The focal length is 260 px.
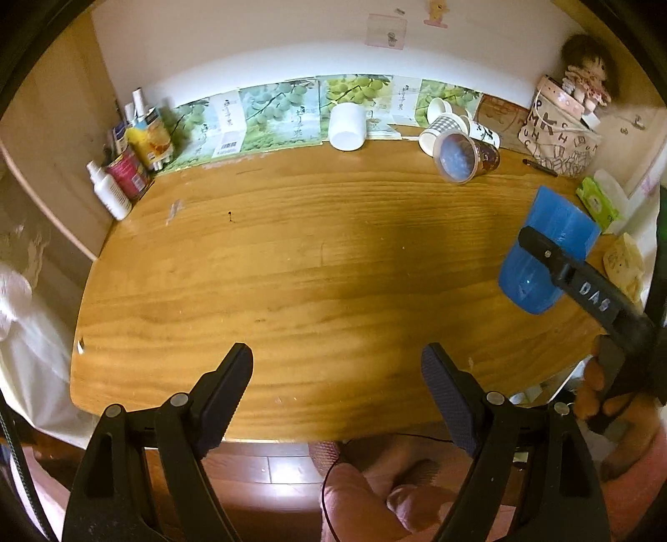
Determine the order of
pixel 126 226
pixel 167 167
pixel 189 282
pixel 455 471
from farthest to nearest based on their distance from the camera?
1. pixel 455 471
2. pixel 167 167
3. pixel 126 226
4. pixel 189 282

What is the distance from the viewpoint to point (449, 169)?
365 millimetres

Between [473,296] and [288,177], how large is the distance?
0.314 metres

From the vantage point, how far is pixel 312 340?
0.850 ft

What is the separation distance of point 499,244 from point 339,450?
829mm

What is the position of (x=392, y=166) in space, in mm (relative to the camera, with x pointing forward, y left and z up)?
(388, -96, 184)

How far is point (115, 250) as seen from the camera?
321 millimetres

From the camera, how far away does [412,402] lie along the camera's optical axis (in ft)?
0.748

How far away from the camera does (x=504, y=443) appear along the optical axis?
49 mm

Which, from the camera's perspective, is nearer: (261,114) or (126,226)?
(126,226)

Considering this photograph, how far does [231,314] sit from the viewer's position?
0.893 ft

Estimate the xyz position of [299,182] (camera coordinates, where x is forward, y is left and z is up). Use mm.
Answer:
(368, 53, 146)

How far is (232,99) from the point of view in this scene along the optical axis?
394mm

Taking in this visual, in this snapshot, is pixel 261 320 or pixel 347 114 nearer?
pixel 261 320

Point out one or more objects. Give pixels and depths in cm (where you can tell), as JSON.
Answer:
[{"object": "white cup", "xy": [347, 125], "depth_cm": 36.9}, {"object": "table", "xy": [292, 271], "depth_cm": 29.7}, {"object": "checked paper cup", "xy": [438, 130], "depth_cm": 36.3}, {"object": "green tissue pack", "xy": [596, 204]}, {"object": "letter-printed bag", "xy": [559, 138]}, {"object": "clear-lidded brown cup", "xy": [467, 155]}]

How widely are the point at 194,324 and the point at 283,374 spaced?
0.122 m

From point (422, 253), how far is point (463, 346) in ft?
0.409

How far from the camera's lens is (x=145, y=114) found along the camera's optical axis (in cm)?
30.4
